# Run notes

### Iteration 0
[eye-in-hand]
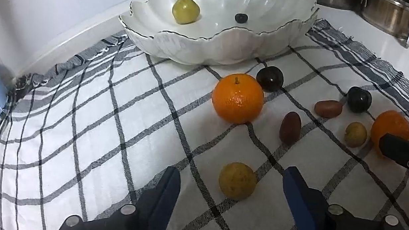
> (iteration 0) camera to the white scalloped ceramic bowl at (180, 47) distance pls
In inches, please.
roughly 7.3 in

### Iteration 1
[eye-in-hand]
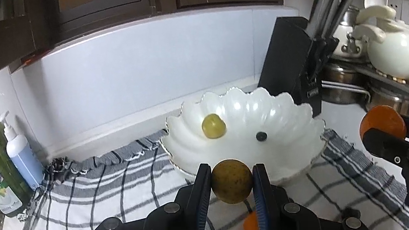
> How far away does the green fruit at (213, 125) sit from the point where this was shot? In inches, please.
roughly 15.7 in
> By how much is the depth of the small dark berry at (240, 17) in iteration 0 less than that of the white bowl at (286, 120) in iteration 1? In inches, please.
4.1 in
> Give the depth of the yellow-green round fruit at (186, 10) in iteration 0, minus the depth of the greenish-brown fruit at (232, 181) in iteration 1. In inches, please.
7.6 in

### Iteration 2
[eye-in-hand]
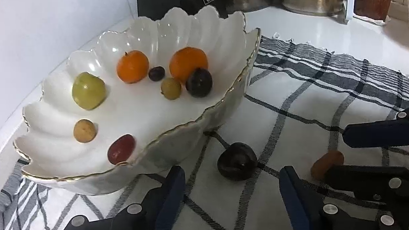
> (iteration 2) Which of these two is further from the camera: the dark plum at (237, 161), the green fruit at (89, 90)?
the green fruit
